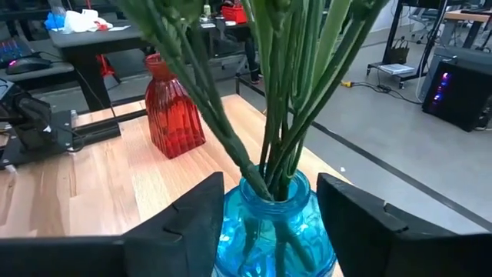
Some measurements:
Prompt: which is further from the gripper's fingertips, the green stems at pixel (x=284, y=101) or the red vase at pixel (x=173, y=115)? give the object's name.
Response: The red vase.

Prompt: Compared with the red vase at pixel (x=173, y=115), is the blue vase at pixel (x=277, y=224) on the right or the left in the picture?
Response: Right.

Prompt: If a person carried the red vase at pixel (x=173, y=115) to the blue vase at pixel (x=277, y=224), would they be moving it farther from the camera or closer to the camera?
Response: Closer.

